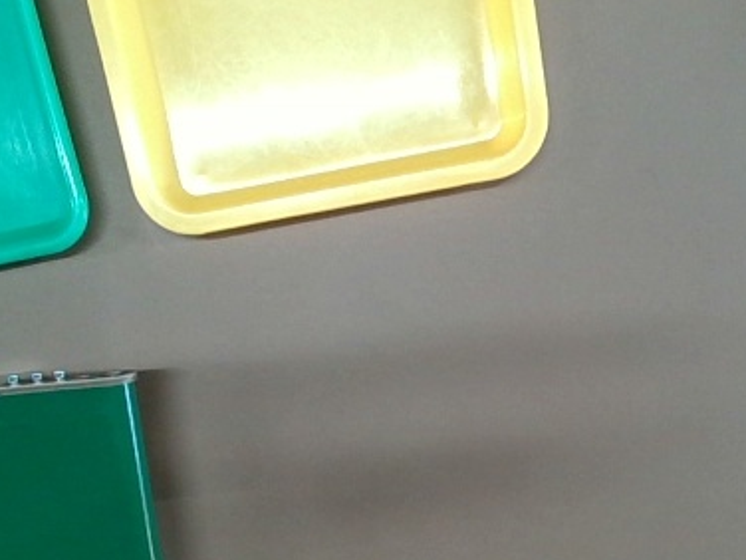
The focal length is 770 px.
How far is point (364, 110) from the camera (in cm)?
49.5
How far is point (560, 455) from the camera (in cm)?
54.4
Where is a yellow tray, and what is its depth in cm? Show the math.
Location: (314, 56)
Endpoints: (107, 72), (531, 11)
Size in the image = √((531 - 107)² + (72 - 11)²) = 428 px
True size ≈ 26.1 cm
Distance from the camera = focal length · true size / size in the image = 770 · 26.1 / 428 = 47.0 cm
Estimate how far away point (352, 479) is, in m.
0.547
